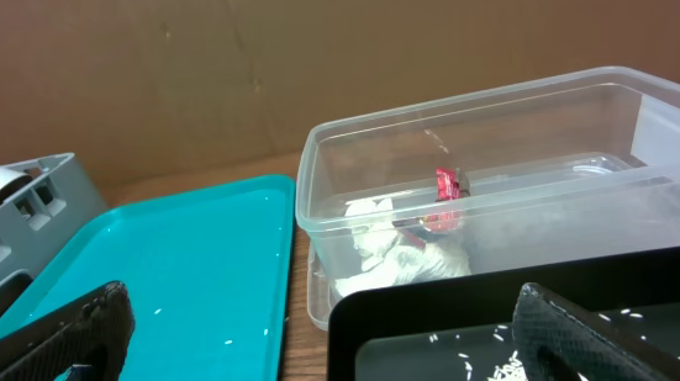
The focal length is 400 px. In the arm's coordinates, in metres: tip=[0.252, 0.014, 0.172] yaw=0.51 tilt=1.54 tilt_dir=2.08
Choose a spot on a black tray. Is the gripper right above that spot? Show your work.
Black tray: pixel (668, 276)
Going straight down, the gripper lands: below the picture
Error right in the picture ≈ 0.198 m
Error up in the picture ≈ 0.131 m
Picture right, in the arm's axes = (cos(yaw), sin(yaw)) = (cos(0.51), sin(0.51)) = (0.873, 0.488)
Picture up, in the arm's axes = (-sin(yaw), cos(yaw)) = (-0.488, 0.873)
Move = error right × picture right + error up × picture up = 0.198 × (0.873, 0.488) + 0.131 × (-0.488, 0.873) = (0.109, 0.211) m
Target = tip + move = (0.252, 0.014) + (0.109, 0.211) = (0.361, 0.225) m
Length of the move = √(0.109² + 0.211²) = 0.237 m
Lined up (within 0.02 m)? 0.237 ≥ 0.02, so no
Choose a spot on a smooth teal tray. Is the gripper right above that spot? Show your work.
Smooth teal tray: pixel (194, 245)
Going straight down, the gripper lands: below the picture
Error right in the picture ≈ -0.196 m
Error up in the picture ≈ 0.305 m
Picture right, in the arm's axes = (cos(yaw), sin(yaw)) = (cos(0.51), sin(0.51)) = (0.873, 0.488)
Picture up, in the arm's axes = (-sin(yaw), cos(yaw)) = (-0.488, 0.873)
Move = error right × picture right + error up × picture up = -0.196 × (0.873, 0.488) + 0.305 × (-0.488, 0.873) = (-0.320, 0.171) m
Target = tip + move = (0.252, 0.014) + (-0.320, 0.171) = (-0.068, 0.185) m
Length of the move = √((-0.320)² + 0.171²) = 0.363 m
Lined up (within 0.02 m)? 0.363 ≥ 0.02, so no
